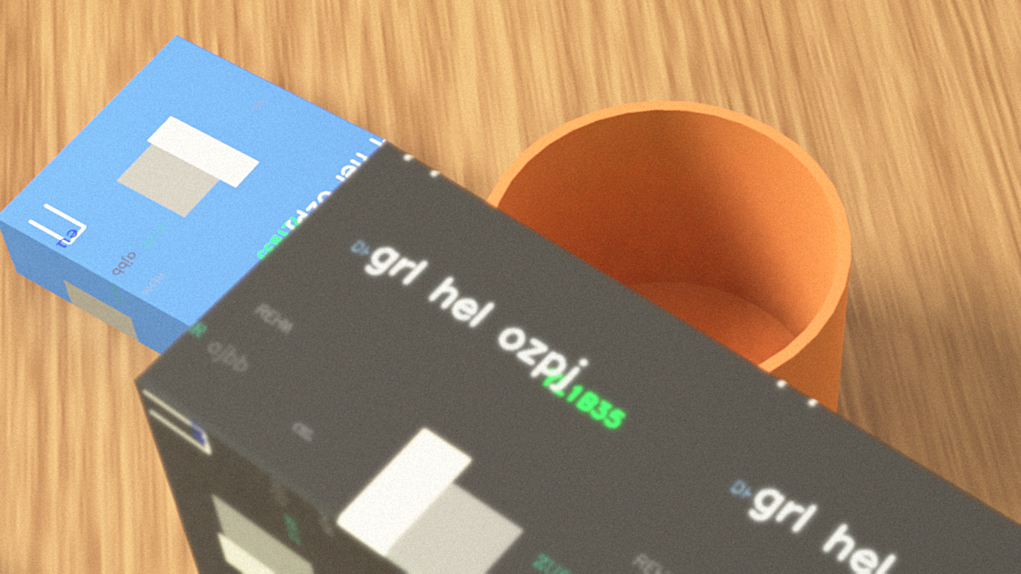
- depth of the box at (177,192)
No need to be exact.
- 669 mm
- The spot at (723,560) — depth? No need to be exact.
- 292 mm
- What's the z-distance of the spot at (297,374) from the camera? No need to be exact.
- 313 mm
- What distance is there between the spot at (297,374) and the box at (177,192)? No need to be exact.
- 364 mm
- What depth does the camera see the spot at (520,186) at? No need to be exact.
- 605 mm
- distance the spot at (696,321) and the spot at (291,532)
No need to be exact.
- 356 mm
